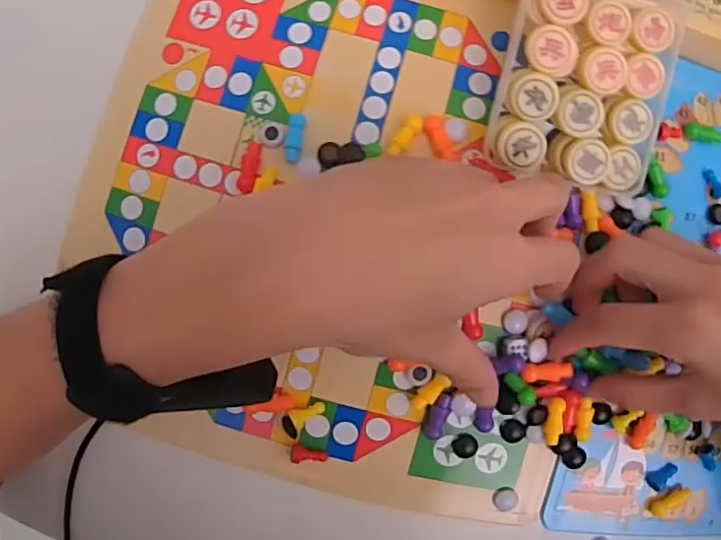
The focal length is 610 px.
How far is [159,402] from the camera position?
0.726ft

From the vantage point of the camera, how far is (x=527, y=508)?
0.310 meters

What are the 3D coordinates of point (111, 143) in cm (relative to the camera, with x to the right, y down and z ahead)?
(-13.6, -6.3, 30.4)

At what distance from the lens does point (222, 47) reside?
307 millimetres

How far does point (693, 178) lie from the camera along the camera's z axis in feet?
1.020

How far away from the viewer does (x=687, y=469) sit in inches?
12.35

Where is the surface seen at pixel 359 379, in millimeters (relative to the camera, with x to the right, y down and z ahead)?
(-1, 56, 308)

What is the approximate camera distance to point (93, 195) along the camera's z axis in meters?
0.304

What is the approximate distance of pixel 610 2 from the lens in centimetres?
26.3

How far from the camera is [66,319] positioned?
0.205m

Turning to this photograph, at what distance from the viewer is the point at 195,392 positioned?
23.1cm
